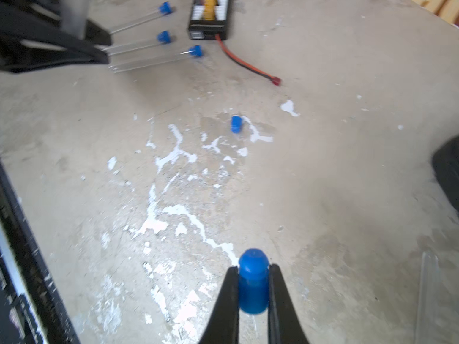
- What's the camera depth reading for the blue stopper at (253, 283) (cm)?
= 8.4
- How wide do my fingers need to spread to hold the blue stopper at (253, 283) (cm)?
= 1.3
